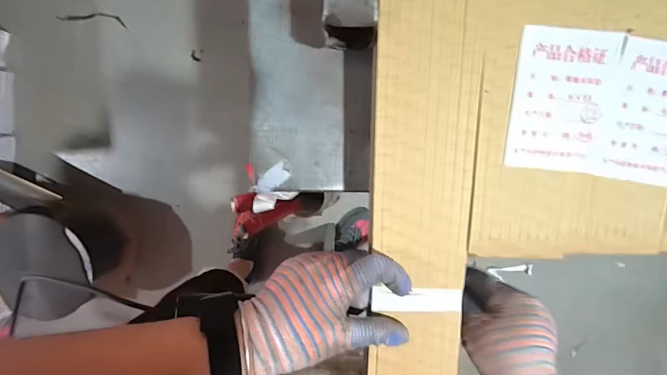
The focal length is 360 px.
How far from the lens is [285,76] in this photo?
1.141ft

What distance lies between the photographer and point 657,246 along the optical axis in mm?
283

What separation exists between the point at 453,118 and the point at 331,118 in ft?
0.383

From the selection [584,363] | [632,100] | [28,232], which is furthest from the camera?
[584,363]

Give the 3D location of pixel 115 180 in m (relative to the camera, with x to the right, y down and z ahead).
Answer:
(-0.707, -0.020, 1.225)

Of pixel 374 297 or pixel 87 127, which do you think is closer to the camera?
pixel 374 297

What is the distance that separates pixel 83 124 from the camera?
1282mm

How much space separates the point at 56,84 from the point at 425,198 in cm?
141.9

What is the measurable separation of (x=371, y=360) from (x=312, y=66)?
0.902ft

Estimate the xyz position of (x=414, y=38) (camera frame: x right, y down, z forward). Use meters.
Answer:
(0.062, -0.113, 0.277)

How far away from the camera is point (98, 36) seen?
123.2cm

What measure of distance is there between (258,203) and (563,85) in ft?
0.910

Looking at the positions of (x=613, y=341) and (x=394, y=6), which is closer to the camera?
(x=394, y=6)

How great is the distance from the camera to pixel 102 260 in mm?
1246

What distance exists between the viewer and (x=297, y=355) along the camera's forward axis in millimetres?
272

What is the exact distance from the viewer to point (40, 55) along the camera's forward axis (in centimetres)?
123.9

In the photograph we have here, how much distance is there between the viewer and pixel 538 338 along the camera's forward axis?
11.66 inches

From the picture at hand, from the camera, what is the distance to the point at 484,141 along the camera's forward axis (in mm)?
282

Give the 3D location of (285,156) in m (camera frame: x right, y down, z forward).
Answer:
(-0.046, -0.029, 0.358)

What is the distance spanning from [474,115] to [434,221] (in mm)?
89

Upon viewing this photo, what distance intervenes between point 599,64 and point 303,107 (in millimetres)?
246

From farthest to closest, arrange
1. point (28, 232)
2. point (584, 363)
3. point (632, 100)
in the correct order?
point (584, 363) > point (28, 232) > point (632, 100)

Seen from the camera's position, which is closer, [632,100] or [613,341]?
[632,100]
